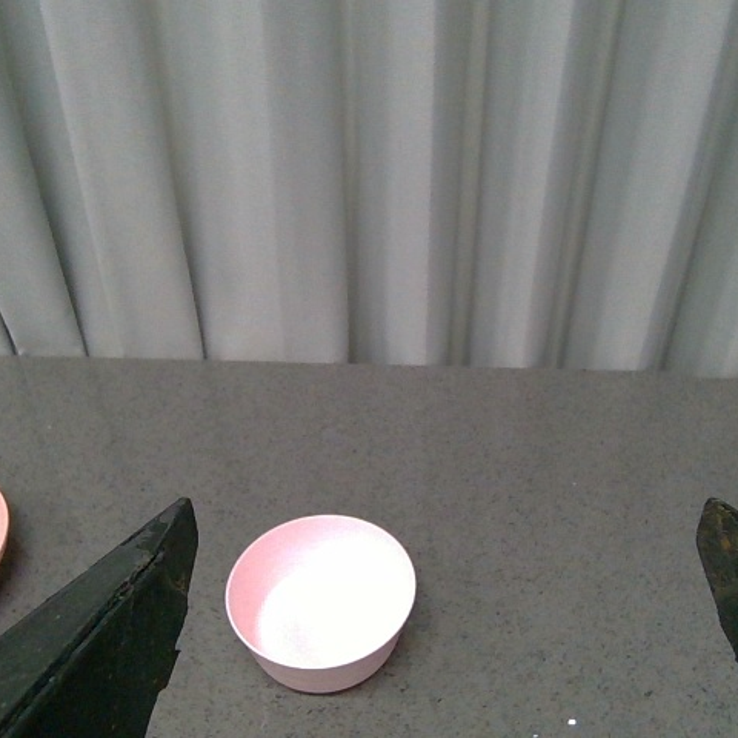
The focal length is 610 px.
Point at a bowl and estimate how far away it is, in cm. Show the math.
Pixel: (320, 591)
Edge pixels: (277, 679), (357, 518)
Apparent size = sqrt((357 - 277)^2 + (679 - 518)^2) = 180 px
Real size ≈ 12.0 cm
Distance = focal length * real size / apparent size = 610 * 12.0 / 180 = 40.7 cm
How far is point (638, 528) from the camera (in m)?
0.497
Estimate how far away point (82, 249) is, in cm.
67.1
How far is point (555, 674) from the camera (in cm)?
38.6
